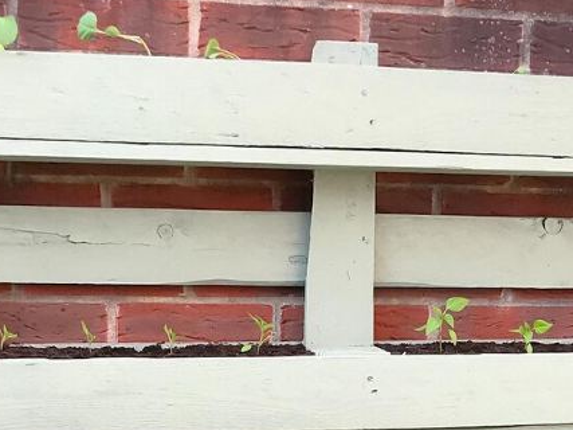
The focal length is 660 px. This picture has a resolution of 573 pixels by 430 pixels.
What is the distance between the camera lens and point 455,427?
89 cm

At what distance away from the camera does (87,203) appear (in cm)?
91

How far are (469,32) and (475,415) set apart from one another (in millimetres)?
528

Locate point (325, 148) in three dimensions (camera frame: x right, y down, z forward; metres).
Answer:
(0.05, -0.08, 0.82)

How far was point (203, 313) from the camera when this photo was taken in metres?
0.94

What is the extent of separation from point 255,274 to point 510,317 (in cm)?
40

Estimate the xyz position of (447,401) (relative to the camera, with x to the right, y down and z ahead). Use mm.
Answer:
(217, 250, 873)

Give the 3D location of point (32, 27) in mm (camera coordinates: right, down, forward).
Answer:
(-327, -241, 883)

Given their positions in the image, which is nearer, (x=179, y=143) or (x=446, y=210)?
(x=179, y=143)

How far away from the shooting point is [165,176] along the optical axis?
922mm

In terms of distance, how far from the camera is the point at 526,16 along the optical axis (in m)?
0.93

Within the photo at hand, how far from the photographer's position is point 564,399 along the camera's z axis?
2.91ft

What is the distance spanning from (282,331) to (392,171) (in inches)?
11.0

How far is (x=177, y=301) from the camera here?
939mm

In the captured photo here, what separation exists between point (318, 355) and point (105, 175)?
0.38m

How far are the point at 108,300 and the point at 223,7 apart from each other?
43 cm

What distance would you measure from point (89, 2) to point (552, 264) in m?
0.74

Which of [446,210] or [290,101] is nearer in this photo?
[290,101]

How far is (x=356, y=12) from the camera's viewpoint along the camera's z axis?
36.1 inches

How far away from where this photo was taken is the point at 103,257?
895 millimetres
